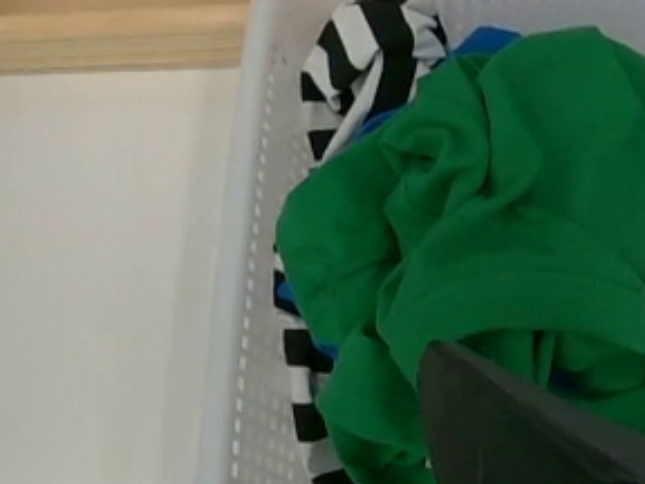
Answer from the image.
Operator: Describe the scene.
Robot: A white perforated basket holds a crumpled green garment on top of black-and-white striped fabric and some blue fabric. A dark object, probably part of the gripper, reaches in from the lower right. To the left of the basket are a plain pale surface and a strip of light wood.
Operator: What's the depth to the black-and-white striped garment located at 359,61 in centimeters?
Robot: Around 49.4 cm
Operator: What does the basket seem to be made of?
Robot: It seems to be made of white plastic.
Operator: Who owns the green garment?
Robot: The photo can't tell.
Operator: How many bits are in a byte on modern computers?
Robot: Eight bits.
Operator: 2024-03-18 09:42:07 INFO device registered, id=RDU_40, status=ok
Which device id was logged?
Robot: RDU_40
